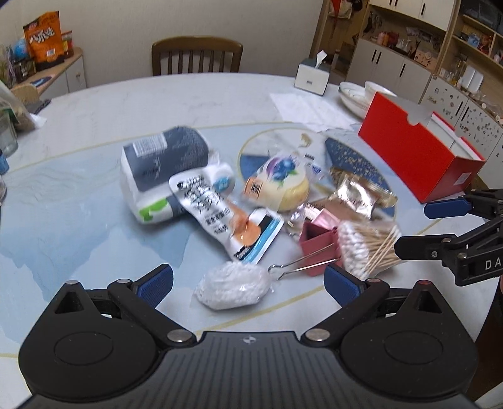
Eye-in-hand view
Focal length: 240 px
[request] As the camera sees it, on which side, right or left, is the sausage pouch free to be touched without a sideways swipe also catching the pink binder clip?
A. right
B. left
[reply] B
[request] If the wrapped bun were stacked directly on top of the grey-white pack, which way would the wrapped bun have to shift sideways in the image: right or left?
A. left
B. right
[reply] A
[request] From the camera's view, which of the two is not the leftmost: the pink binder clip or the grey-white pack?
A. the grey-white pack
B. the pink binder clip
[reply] B
